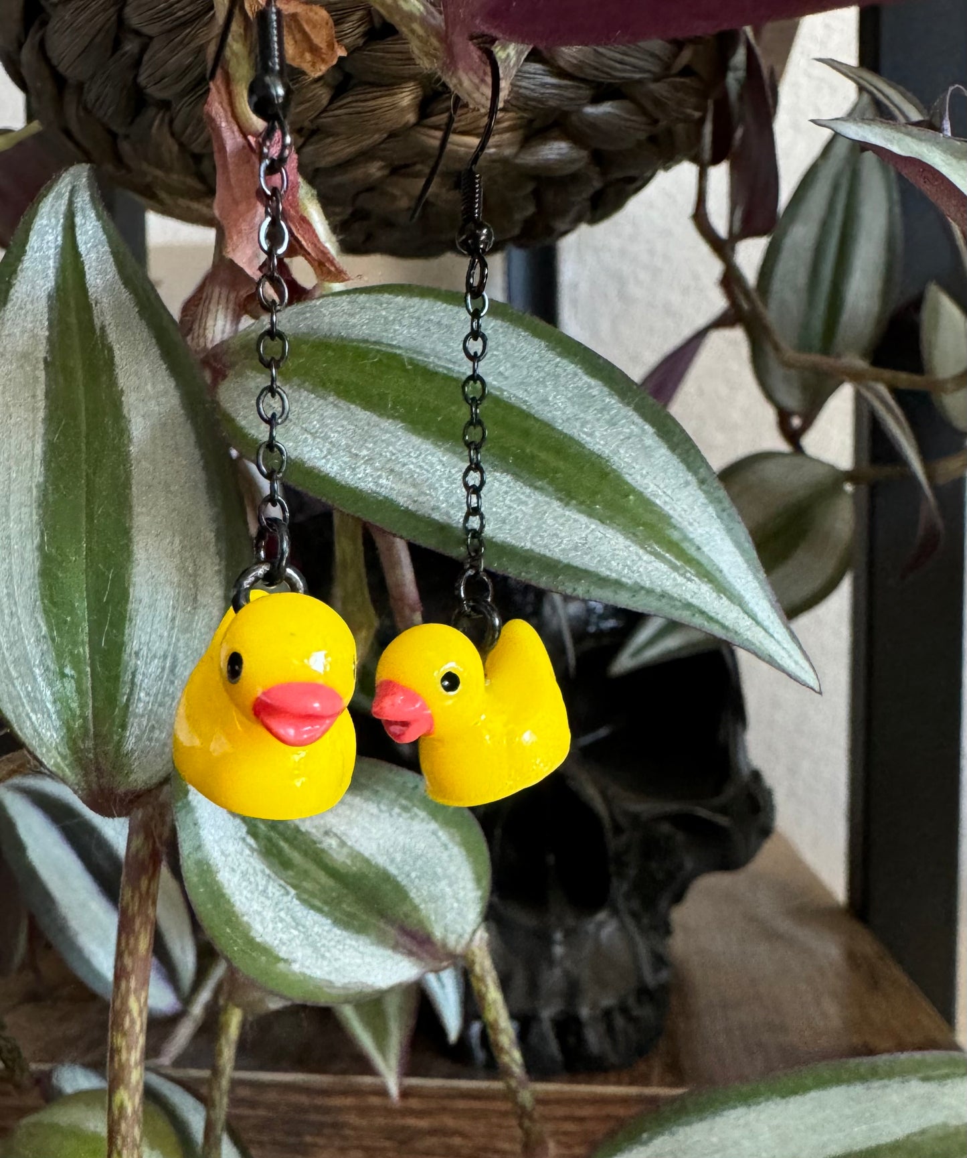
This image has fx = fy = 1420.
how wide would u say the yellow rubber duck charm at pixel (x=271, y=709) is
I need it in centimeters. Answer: I'd put it at 1.4 centimeters.
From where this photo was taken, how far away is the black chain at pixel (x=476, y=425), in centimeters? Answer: The depth is 12.2 centimeters.
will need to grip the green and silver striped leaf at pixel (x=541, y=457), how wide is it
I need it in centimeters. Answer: Around 2.1 centimeters across.
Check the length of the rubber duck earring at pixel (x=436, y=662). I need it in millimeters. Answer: Somewhere around 64 millimeters.
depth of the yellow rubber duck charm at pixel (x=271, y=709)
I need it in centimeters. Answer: Roughly 11.0 centimeters.
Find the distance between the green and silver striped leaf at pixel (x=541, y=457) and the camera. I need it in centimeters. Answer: The green and silver striped leaf at pixel (x=541, y=457) sits about 12.3 centimeters away.
